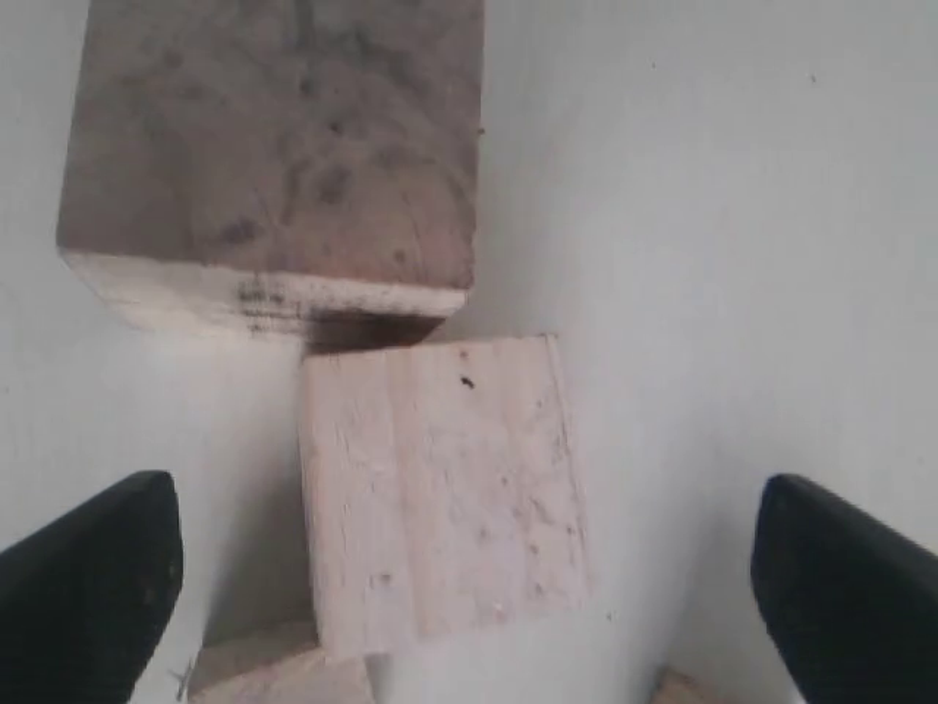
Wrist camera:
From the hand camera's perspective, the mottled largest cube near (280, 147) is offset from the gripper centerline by 5.7 cm up.
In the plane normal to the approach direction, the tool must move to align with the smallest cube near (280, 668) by 4.4 cm left and 5.7 cm down.
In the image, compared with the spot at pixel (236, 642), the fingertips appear higher.
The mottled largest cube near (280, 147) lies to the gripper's left.
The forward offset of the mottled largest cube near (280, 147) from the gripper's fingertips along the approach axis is 4.4 cm.
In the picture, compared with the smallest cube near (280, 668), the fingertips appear higher.
